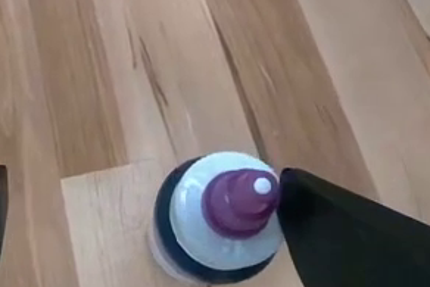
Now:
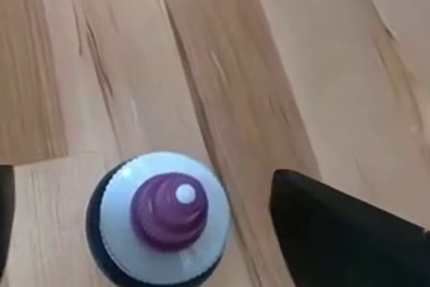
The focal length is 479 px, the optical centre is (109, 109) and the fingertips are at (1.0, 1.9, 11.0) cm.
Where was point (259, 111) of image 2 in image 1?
[307, 116]
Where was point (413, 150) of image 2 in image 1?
out of view
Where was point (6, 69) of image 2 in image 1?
[66, 84]
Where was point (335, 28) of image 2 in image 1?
[377, 37]
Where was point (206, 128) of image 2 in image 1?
[258, 135]
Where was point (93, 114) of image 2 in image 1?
[149, 123]
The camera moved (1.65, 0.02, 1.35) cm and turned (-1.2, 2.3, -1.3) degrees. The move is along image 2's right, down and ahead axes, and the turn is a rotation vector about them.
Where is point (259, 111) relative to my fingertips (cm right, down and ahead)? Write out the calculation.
In image 1: (307, 116)
Lens distortion: small
Corrected for the turn = (307, 116) rotated by (1.2, -2.3, 1.3) degrees = (285, 110)
Disparity in x = 285 - 259 = 26 px
Pixels from centre = 285 - 109 = 176 px
Depth = (focal length × move right - pixels from centre × move ahead) / disparity = (479 × 1.65 - 176 × 1.35) / 26 = (790.35 - 237.6) / 26 = 552.75 / 26 = 21.3 cm
Right of the camera = (x - centre x) × depth / focal length = (259 - 109) × 21.3 / 479 = 6.7 cm
Down from the camera = (y - centre y) × depth / focal length = (111 - 109) × 21.3 / 479 = 0.1 cm
Offset = (right, down, depth) - fingertips = (6.7, 0.1, 21.3) - (1.0, 1.9, 11.0) = (5.7, -1.8, 10.3) cm
Between the fingers? no
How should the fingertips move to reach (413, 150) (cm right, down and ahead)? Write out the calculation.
In image 1: out of view, so can't triangulate
Depth by eye ≈ 19.9 cm
Right of the camera ≈ 12.8 cm
Down from the camera ≈ 1.7 cm
Offset = (right, down, depth) - fingertips = (12.8, 1.7, 19.9) - (1.0, 1.9, 11.0) = (11.8, -0.2, 8.9) cm
Between the fingers? no
